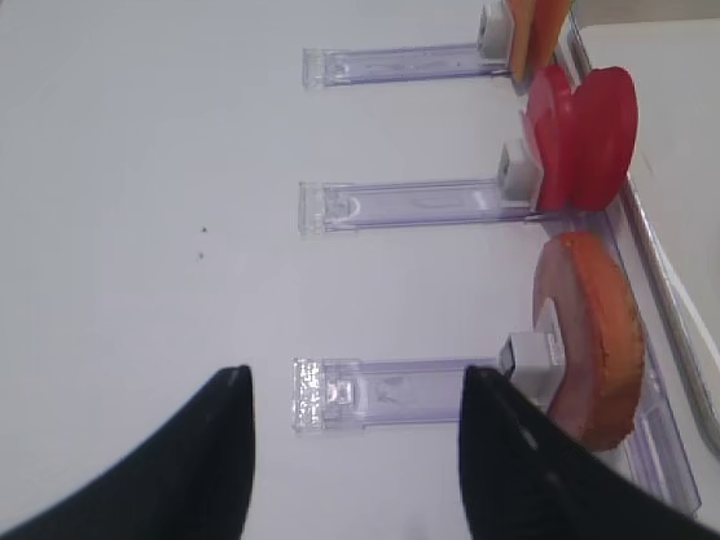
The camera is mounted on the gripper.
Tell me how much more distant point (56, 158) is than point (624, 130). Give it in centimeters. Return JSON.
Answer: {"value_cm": 12.1}
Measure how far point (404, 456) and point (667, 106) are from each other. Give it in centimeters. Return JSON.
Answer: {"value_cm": 29.9}
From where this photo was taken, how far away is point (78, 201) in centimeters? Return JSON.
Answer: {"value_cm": 42.2}
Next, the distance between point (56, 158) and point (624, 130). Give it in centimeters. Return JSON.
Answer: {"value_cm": 37.0}
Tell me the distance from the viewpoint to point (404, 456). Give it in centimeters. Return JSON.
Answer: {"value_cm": 31.8}
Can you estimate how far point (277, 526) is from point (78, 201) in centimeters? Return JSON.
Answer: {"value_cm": 25.3}
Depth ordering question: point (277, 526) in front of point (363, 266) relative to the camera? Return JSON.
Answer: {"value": true}
